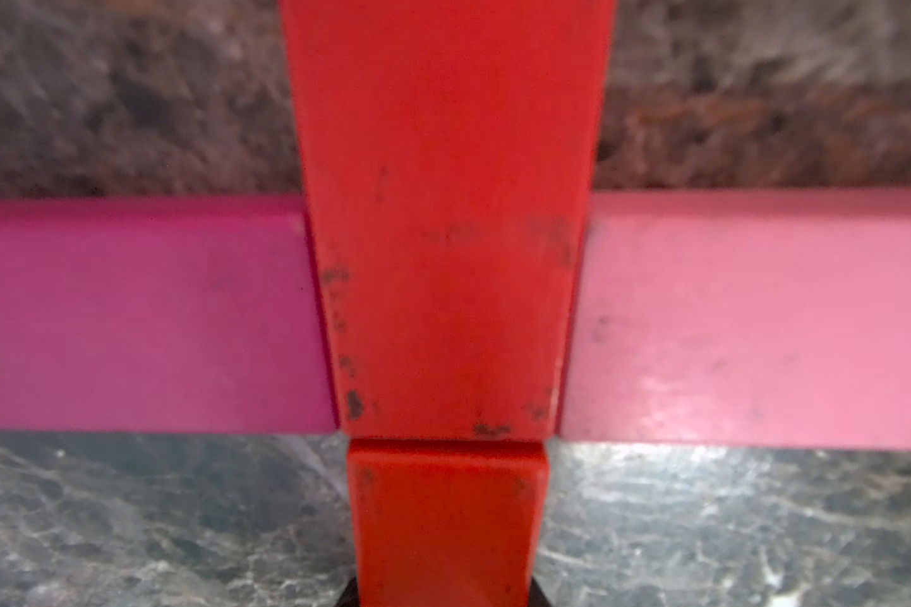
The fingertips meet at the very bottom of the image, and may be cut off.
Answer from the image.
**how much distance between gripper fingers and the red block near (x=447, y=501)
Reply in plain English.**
The distance from the fingertips to the red block near (x=447, y=501) is 4.5 centimetres.

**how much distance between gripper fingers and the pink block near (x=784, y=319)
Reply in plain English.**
The distance from the fingertips to the pink block near (x=784, y=319) is 8.2 centimetres.

